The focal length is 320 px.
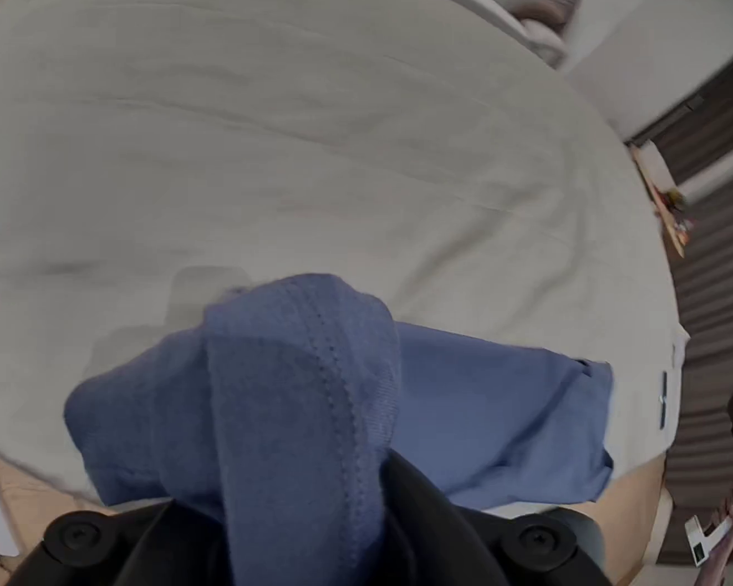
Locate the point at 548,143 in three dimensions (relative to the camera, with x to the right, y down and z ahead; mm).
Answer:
(373, -283, 520)

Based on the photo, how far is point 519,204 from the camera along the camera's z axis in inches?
15.10

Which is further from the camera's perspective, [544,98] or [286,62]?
[544,98]

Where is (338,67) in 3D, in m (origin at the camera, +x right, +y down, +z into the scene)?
(-0.024, -0.282, 0.327)

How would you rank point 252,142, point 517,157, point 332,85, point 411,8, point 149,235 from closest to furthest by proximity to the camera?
point 149,235 < point 252,142 < point 332,85 < point 517,157 < point 411,8

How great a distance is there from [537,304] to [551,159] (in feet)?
1.10

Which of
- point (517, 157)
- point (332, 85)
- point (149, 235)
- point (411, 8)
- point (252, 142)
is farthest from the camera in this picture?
point (411, 8)

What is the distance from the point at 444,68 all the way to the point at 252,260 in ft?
1.59

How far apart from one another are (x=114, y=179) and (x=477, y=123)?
46.4cm

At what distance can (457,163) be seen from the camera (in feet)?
1.15

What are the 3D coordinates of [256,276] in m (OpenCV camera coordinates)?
(-0.078, -0.012, 0.214)

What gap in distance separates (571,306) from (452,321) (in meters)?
0.23

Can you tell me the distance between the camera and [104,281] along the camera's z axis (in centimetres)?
17.6

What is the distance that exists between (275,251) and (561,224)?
42.8 cm

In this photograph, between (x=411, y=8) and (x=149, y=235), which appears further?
(x=411, y=8)

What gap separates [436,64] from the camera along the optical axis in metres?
0.44

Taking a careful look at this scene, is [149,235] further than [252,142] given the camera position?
No

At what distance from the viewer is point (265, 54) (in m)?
0.29

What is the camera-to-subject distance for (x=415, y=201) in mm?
299

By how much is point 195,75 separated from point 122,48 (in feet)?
0.41

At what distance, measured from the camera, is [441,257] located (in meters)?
0.29

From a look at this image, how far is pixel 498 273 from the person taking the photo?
31.9cm

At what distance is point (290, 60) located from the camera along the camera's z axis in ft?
0.98
